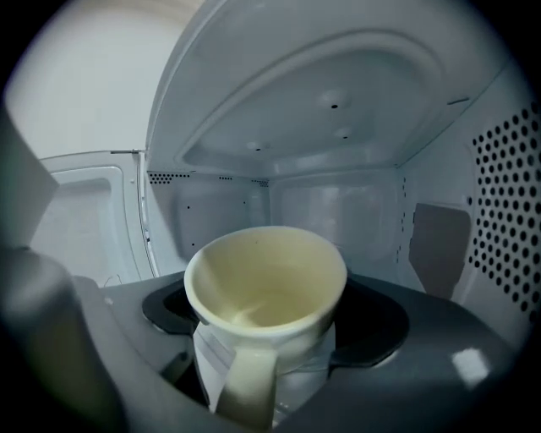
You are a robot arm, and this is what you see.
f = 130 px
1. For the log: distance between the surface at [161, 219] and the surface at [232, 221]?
The actual distance between the surface at [161, 219] and the surface at [232, 221] is close to 0.129 m.
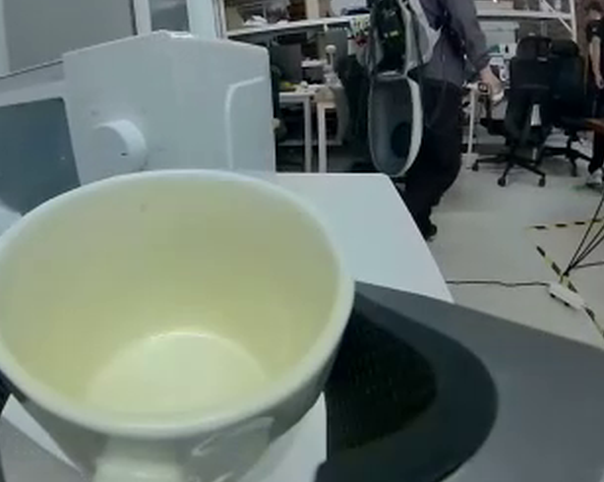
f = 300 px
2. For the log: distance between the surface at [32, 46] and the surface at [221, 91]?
The actual distance between the surface at [32, 46] and the surface at [221, 91] is close to 0.865 m.
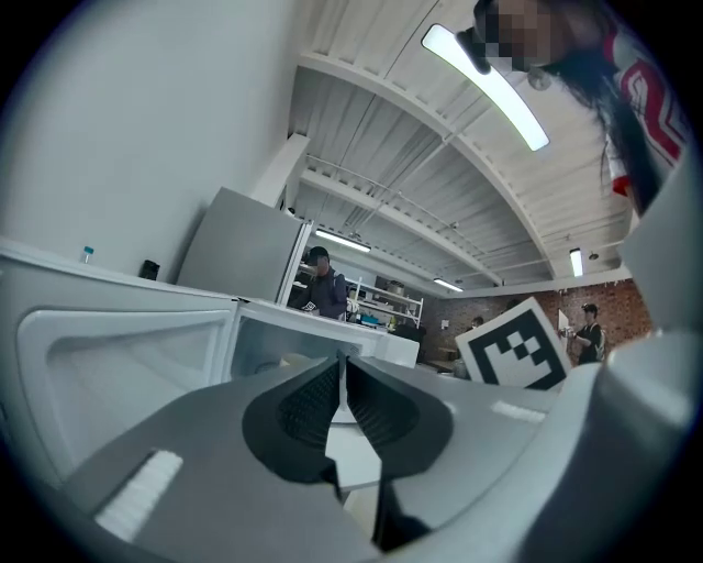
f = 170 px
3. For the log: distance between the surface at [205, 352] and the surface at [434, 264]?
The actual distance between the surface at [205, 352] and the surface at [434, 264] is close to 4.515 m.
